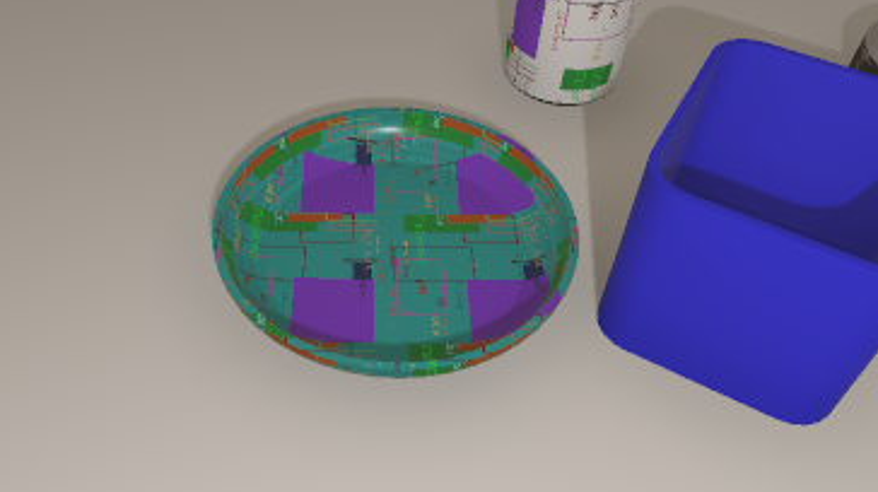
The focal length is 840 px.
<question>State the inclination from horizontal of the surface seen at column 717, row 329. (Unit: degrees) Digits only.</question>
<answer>90</answer>
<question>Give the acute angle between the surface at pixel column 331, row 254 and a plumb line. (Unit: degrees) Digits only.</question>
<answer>90</answer>
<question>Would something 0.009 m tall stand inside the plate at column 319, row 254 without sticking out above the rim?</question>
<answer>yep</answer>
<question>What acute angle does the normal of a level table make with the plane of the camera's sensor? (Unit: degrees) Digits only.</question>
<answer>47</answer>
